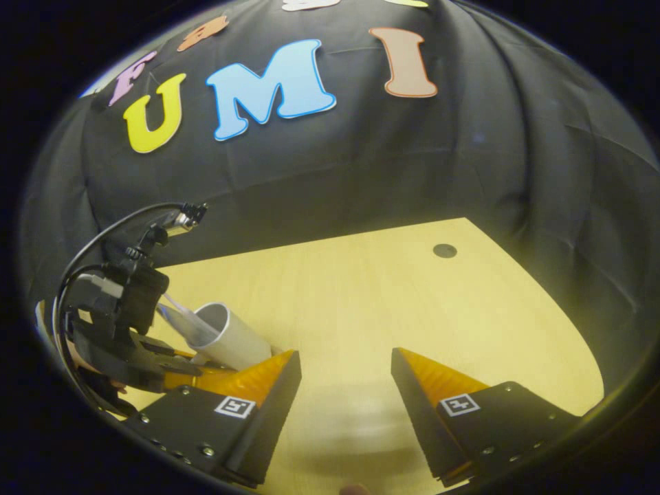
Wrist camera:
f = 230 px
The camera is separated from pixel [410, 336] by 29.3 cm.
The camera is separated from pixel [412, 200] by 57.2 cm.
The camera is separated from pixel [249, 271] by 53.5 cm.
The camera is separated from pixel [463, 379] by 8.3 cm.
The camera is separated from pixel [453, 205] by 56.8 cm.
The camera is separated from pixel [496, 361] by 20.4 cm.
